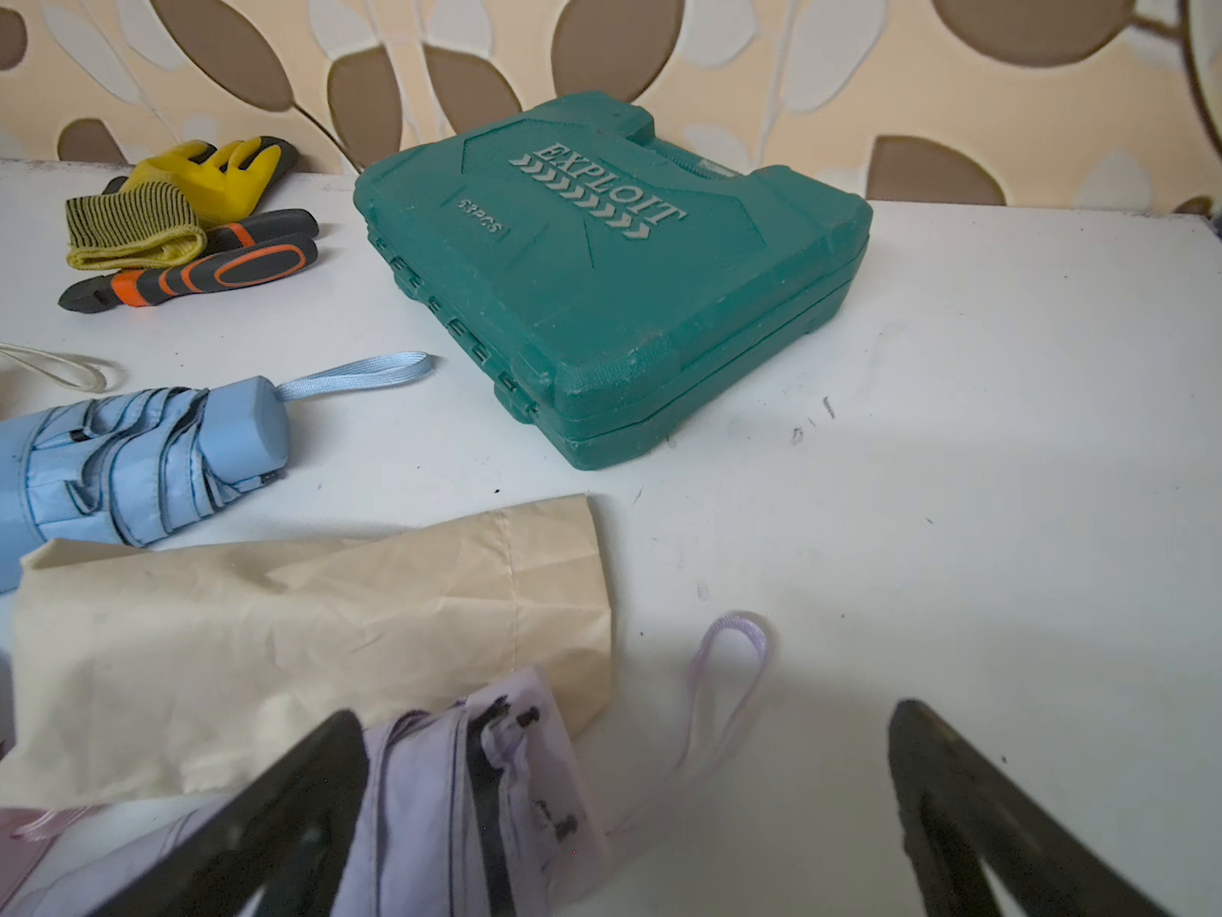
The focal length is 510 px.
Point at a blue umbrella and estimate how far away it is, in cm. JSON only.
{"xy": [105, 469], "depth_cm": 20.5}
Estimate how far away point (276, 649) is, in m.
0.15
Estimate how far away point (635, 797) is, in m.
0.15
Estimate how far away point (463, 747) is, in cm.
12.9
